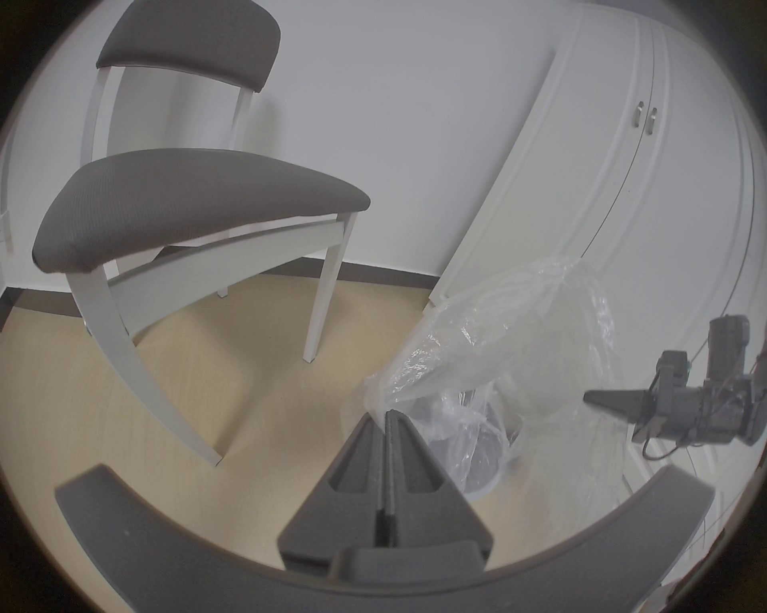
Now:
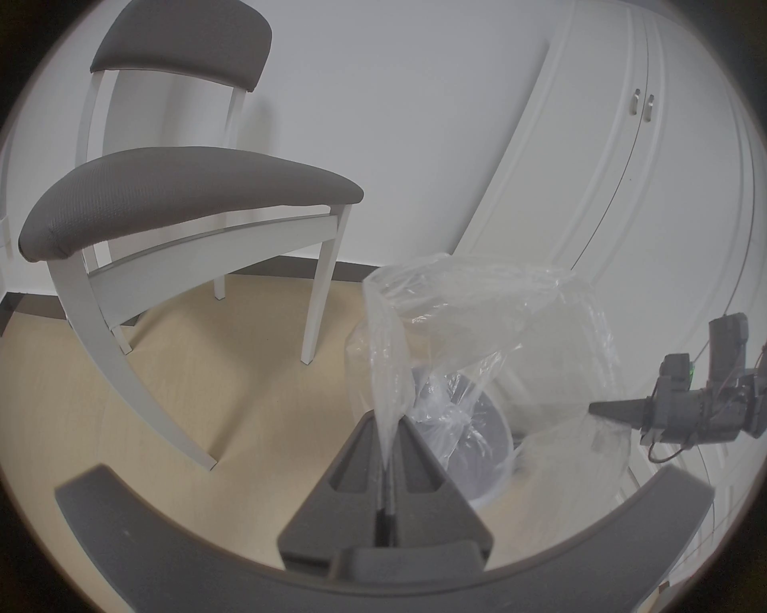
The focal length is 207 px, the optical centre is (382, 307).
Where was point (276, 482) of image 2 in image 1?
[279, 477]
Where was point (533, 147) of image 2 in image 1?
[536, 153]
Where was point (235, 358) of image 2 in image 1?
[239, 356]
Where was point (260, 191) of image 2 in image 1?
[275, 205]
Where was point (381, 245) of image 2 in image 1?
[383, 246]
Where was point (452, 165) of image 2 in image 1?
[455, 168]
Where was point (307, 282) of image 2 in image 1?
[312, 281]
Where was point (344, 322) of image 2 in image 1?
[346, 321]
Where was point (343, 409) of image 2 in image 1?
[344, 407]
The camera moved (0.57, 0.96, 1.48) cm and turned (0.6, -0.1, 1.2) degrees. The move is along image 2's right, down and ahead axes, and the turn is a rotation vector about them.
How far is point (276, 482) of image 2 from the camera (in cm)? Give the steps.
Match in image 1: (279, 477)
Lens distortion: too large to triangulate
Estimated depth ≈ 28.4 cm
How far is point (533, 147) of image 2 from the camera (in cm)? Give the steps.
Match in image 1: (536, 153)
Lens distortion: too large to triangulate
Estimated depth ≈ 45.9 cm
